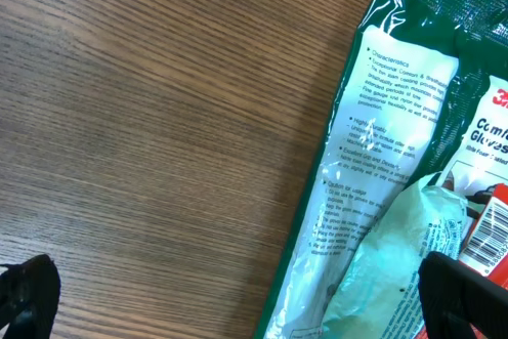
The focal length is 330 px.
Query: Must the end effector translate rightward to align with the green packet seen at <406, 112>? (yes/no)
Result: Yes
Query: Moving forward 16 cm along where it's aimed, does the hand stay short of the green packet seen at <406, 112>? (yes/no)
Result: No
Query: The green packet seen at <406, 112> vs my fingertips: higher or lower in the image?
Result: Higher
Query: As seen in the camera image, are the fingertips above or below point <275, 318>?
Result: Above
